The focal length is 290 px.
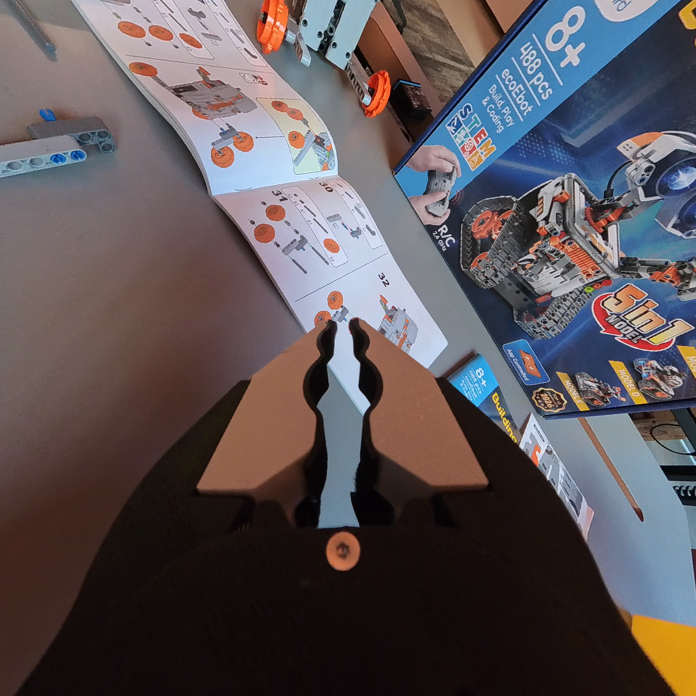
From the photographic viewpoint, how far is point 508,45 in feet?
0.708

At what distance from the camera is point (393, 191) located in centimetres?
30.7

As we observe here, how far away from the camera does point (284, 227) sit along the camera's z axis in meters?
0.202

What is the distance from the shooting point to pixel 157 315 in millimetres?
148

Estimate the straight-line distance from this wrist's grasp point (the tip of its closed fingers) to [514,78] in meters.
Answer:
0.240

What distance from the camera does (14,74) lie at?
0.146 meters

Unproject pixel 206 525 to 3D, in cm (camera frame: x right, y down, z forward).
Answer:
(-2.8, 3.5, 5.8)

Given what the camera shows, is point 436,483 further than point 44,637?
No

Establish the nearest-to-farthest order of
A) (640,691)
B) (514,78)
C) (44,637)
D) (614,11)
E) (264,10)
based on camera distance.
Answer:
1. (640,691)
2. (44,637)
3. (614,11)
4. (514,78)
5. (264,10)

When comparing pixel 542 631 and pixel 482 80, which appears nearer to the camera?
pixel 542 631

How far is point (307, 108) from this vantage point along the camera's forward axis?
0.794 ft

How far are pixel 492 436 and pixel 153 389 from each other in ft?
0.468

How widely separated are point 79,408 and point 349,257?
0.186 meters

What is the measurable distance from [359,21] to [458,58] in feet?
14.163

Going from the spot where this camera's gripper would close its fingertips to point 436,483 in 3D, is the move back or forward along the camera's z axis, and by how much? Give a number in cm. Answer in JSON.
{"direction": "back", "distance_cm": 8.9}

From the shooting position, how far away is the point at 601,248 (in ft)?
0.755

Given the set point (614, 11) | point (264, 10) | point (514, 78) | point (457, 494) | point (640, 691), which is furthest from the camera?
point (264, 10)

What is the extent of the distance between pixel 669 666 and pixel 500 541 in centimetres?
40.9

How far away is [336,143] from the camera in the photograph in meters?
0.279

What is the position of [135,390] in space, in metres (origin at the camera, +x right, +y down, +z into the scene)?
(-0.097, 0.020, 0.133)

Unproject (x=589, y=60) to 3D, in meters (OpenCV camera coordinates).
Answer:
(0.161, -0.191, 0.194)

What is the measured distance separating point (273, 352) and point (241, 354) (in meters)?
0.019

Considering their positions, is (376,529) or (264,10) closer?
(376,529)

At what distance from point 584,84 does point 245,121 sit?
233 mm

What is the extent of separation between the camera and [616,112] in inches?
7.72

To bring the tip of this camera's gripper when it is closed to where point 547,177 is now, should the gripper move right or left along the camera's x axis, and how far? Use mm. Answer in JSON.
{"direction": "right", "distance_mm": 161}

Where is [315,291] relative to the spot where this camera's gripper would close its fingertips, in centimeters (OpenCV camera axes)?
(-2.1, -2.7, 5.1)
